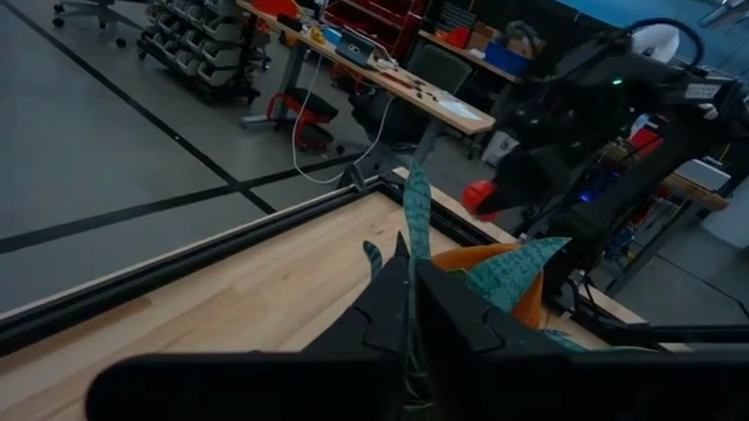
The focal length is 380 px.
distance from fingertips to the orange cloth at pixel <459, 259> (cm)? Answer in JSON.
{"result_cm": 21.1}

